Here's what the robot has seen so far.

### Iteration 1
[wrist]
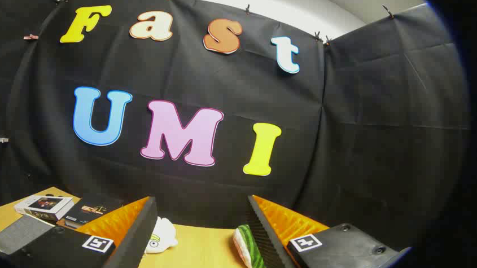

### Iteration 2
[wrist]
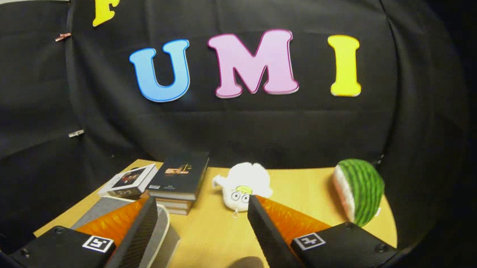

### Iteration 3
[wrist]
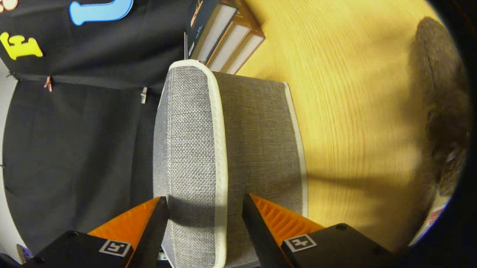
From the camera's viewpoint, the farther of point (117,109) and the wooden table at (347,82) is point (117,109).
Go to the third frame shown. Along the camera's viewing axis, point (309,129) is 0.245 m out.
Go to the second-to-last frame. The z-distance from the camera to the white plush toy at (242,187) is 0.538 m.
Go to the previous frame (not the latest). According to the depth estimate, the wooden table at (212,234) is 0.459 m from the camera.
